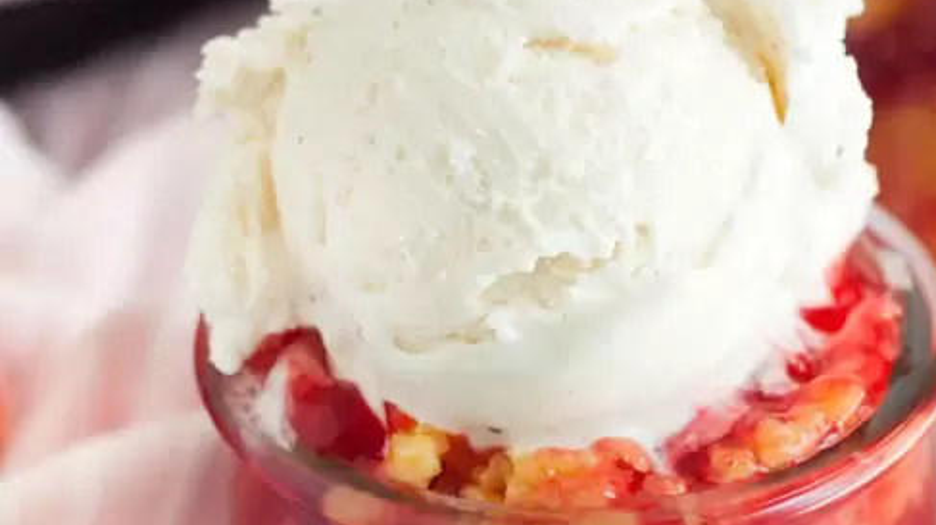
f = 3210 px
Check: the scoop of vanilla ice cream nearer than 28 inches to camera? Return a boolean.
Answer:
True
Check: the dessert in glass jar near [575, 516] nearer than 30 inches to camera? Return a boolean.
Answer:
True
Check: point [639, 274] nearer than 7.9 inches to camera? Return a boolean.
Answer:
False
